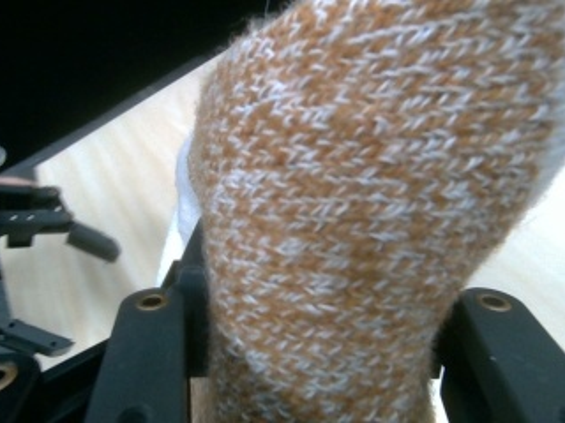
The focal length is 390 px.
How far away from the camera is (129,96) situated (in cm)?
48.0

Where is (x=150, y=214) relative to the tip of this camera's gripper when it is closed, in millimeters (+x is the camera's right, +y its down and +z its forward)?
(-131, -4, 253)

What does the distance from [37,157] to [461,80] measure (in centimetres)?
50.8

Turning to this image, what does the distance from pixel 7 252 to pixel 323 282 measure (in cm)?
42.4

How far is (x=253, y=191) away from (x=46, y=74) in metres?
0.524

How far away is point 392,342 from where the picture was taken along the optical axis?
0.066 metres

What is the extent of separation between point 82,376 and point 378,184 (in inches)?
2.38

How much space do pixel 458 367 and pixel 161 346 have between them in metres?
0.056

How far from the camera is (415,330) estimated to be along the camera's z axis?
0.067m

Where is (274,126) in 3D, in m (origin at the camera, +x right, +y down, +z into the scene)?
(-0.001, -0.013, 0.058)

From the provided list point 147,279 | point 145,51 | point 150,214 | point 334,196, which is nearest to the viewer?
point 334,196

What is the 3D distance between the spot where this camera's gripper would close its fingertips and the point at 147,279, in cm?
25.4

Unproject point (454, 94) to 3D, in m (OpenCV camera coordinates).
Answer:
(0.023, -0.016, 0.053)

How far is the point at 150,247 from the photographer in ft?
1.134

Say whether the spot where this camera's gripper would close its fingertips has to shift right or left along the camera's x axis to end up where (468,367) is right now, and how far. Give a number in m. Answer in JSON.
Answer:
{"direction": "right", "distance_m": 0.031}

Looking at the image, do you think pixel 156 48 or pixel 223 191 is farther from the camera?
pixel 156 48

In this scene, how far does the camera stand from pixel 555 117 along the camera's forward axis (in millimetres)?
55

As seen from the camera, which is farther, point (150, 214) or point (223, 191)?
point (150, 214)

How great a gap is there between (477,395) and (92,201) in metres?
0.398

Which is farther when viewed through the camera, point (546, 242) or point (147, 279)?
point (147, 279)

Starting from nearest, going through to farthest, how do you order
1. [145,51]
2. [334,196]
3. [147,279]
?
[334,196], [147,279], [145,51]

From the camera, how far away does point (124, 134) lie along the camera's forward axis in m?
0.434

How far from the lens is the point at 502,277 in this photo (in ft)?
0.912

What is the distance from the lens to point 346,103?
2.15 inches

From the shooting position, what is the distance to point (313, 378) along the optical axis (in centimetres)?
6.6

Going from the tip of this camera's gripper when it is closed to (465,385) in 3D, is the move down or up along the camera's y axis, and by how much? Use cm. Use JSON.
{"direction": "down", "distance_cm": 2.6}

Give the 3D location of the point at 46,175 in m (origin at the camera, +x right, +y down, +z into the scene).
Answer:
(-0.270, -0.042, 0.424)
